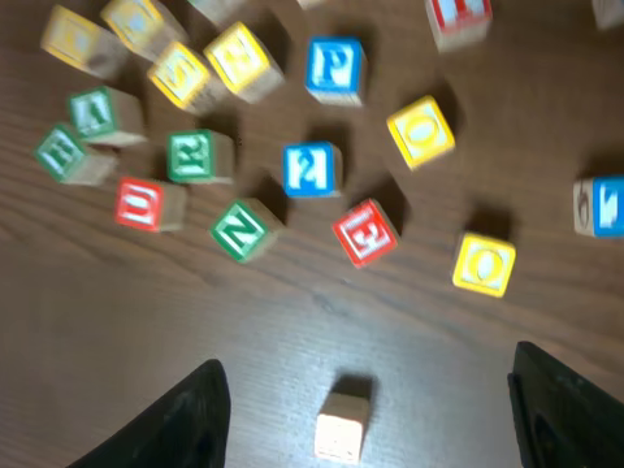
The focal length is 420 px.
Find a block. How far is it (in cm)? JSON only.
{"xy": [423, 137], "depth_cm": 23.9}
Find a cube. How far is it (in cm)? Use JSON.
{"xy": [486, 255], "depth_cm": 23.9}
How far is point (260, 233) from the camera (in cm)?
25.8
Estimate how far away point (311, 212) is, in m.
0.284
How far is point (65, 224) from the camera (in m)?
0.314
